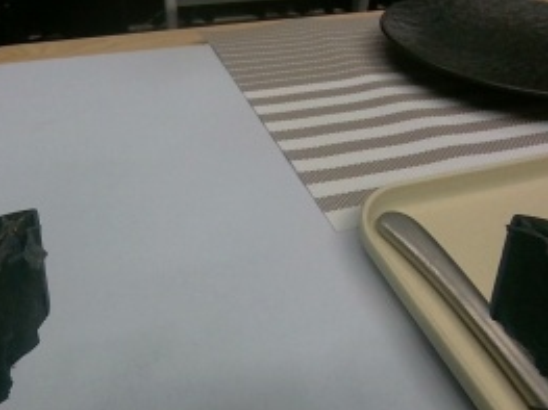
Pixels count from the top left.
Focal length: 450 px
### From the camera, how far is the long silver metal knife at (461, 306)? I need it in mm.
approximately 187 millimetres

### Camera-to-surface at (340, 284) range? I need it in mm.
approximately 200 millimetres

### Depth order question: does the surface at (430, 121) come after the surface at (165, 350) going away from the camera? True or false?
true

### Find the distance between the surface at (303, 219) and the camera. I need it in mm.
approximately 229 millimetres

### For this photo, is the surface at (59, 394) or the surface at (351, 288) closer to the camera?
the surface at (59, 394)

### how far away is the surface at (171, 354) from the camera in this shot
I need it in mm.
approximately 166 millimetres

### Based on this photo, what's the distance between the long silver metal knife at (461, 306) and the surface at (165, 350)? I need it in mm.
approximately 118 millimetres

